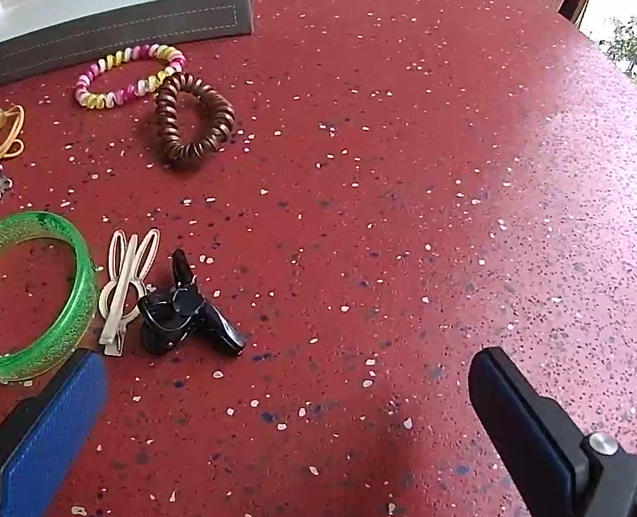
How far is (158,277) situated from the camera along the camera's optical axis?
0.16m

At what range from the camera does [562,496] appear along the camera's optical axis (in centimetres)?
6.3

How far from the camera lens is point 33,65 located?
0.772 feet

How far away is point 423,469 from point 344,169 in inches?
5.14

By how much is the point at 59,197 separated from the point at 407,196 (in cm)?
16.4

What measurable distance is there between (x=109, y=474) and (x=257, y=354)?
66mm

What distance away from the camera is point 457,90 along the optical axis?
234 millimetres

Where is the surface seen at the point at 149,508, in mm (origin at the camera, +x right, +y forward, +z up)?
(-51, 112, -80)

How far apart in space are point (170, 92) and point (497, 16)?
28.2 cm

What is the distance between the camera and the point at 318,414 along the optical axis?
0.437 ft

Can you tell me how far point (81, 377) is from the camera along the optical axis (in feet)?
0.31

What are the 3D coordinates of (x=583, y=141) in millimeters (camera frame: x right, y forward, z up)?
(160, 216, 66)

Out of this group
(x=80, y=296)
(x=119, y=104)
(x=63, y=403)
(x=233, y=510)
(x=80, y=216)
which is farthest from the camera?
(x=119, y=104)

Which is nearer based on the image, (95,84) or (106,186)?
(106,186)

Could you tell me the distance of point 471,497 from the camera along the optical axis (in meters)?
0.12

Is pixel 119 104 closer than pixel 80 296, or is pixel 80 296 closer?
pixel 80 296

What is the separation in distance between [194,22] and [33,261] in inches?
7.35

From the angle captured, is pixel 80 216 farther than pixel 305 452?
Yes

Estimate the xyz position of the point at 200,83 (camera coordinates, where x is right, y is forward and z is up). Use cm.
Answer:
(-6.1, 20.7, 9.1)

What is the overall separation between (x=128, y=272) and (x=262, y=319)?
56mm

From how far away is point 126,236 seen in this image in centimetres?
16.9

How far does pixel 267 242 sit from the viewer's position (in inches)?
6.70

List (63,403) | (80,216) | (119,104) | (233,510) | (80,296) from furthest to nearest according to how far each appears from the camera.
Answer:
(119,104) → (80,216) → (80,296) → (233,510) → (63,403)
